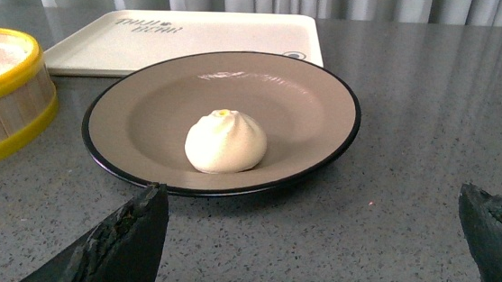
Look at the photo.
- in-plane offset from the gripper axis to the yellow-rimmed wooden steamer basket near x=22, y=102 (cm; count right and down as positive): -24.2, 8.5
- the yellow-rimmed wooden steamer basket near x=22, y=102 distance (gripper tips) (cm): 33.2
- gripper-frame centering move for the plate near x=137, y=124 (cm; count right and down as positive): -13.1, 9.6
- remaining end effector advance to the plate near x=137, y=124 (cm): 19.1
